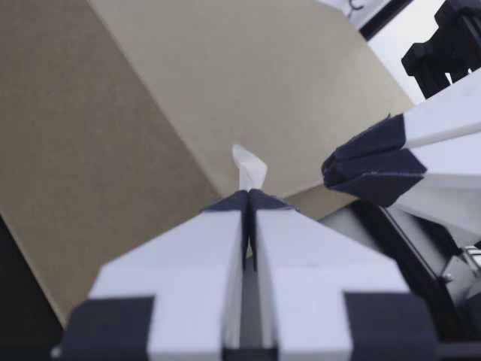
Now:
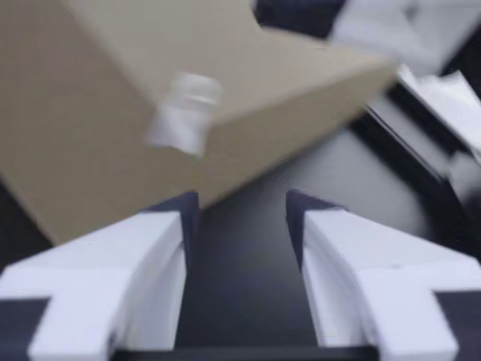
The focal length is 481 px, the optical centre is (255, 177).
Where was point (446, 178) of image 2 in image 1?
[440, 276]
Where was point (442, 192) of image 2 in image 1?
[436, 292]
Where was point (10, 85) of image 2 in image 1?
[40, 124]
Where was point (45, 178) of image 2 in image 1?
[53, 231]
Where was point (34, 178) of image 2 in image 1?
[40, 228]
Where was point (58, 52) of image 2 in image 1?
[108, 102]
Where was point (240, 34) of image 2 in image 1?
[289, 112]
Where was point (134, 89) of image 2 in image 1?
[191, 160]
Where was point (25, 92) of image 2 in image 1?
[57, 136]
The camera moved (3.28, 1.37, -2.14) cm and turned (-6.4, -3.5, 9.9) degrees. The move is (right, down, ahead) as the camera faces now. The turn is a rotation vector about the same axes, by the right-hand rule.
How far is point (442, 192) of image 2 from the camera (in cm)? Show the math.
Match in image 1: (436, 292)
Lens distortion: small
Corrected for the turn = (436, 292) rotated by (6.4, 3.5, -9.9) degrees = (480, 204)
Parallax in x = 480 - 442 = 38 px
Pixels from centre = 480 - 255 = 225 px
Depth = (focal length × move right - pixels from centre × move ahead) / parallax = (481 × 3.28 - 225 × (-2.14)) / 38 = (1577.68 - (-481.5)) / 38 = 2059.18 / 38 = 54.2 cm
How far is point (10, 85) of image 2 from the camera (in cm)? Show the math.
Match in image 1: (40, 124)
Lens distortion: small
Corrected for the turn = (40, 124) rotated by (6.4, 3.5, -9.9) degrees = (61, 106)
Parallax in x = 61 - 10 = 51 px
Pixels from centre = 61 - 255 = -194 px
Depth = (focal length × move right - pixels from centre × move ahead) / parallax = (481 × 3.28 - (-194) × (-2.14)) / 51 = (1577.68 - 415.16) / 51 = 1162.52 / 51 = 22.8 cm
